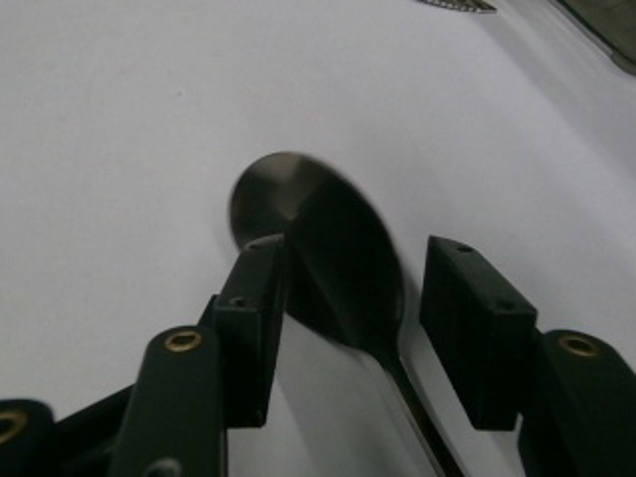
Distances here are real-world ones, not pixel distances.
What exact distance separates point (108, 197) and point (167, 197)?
1.7cm

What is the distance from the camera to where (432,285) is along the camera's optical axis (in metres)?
0.087

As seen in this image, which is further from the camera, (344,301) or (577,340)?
(344,301)

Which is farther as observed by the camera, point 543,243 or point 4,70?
point 4,70

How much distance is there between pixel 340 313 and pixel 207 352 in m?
0.034

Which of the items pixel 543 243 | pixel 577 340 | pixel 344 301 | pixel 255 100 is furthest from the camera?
pixel 255 100

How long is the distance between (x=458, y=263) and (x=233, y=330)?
1.66 inches

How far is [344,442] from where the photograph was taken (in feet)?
0.313

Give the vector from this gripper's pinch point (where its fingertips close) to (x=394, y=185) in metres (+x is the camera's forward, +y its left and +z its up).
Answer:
(0.010, -0.014, 0.021)

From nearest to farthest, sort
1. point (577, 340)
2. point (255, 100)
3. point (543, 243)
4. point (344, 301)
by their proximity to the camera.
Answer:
1. point (577, 340)
2. point (344, 301)
3. point (543, 243)
4. point (255, 100)

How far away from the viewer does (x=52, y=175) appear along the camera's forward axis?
126 mm

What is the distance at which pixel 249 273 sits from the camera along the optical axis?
77 millimetres

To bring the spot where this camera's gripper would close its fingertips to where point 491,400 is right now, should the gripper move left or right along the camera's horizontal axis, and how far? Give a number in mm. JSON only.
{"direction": "right", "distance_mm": 21}

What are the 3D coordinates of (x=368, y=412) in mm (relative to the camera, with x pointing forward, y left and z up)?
(98, -11, -39)

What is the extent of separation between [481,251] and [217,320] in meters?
0.076

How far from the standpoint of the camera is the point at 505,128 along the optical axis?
13.1 centimetres

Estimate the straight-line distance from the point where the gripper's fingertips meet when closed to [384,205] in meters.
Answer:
0.021

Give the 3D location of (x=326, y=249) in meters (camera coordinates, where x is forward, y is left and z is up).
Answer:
(0.094, -0.002, -0.002)

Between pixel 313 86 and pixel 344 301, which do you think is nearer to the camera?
pixel 344 301

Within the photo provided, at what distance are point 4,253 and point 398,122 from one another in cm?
11.8

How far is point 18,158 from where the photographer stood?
0.421 ft

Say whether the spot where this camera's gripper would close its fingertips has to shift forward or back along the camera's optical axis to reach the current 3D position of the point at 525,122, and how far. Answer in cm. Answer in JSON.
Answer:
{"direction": "forward", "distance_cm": 1.9}

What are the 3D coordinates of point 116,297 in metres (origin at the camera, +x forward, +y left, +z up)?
(0.110, 0.052, -0.015)

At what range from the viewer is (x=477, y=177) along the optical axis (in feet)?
0.405

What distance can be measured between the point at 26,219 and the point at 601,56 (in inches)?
7.31

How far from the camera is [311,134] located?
13.0cm

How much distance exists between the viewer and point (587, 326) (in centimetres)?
10.5
